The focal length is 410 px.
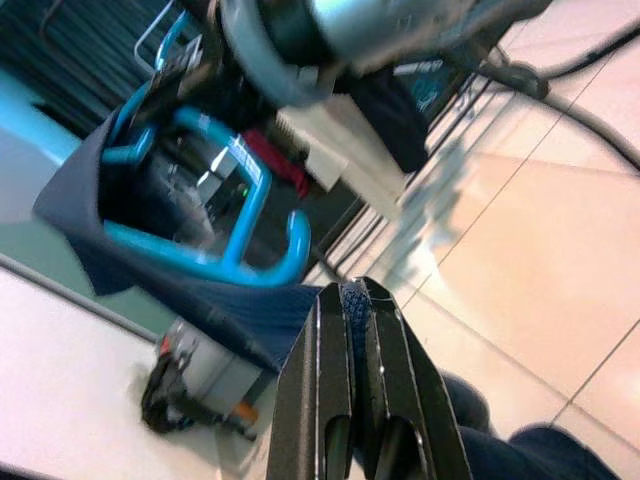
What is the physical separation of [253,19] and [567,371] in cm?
97.2

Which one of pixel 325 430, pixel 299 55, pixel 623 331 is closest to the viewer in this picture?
pixel 325 430

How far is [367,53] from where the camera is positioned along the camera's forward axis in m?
0.185

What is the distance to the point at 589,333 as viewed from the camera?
88.6 centimetres

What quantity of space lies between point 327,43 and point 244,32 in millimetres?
38

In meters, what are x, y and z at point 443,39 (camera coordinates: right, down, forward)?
(0.056, -0.092, 0.186)

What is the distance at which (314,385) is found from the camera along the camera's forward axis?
2.73 inches

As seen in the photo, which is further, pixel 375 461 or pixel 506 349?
pixel 506 349

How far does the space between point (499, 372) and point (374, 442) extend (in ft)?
3.377

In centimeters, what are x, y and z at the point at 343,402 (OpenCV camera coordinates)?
(0.3, 2.7, 6.7)

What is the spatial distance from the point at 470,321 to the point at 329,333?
112.1cm

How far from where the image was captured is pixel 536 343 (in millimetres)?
946

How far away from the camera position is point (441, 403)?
6.9cm

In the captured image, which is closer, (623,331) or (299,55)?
(299,55)

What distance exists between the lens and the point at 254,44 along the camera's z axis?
18.5 centimetres

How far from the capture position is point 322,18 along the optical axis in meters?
0.175

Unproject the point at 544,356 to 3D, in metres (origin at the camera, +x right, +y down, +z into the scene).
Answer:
(0.505, 0.270, 0.920)

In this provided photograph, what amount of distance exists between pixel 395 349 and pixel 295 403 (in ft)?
0.071

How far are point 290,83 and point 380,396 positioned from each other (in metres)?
0.162

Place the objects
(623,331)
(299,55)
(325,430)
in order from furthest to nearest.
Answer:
1. (623,331)
2. (299,55)
3. (325,430)

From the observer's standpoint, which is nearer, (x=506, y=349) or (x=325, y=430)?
(x=325, y=430)

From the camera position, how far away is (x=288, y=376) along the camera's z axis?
0.075 m

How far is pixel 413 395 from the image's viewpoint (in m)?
0.069
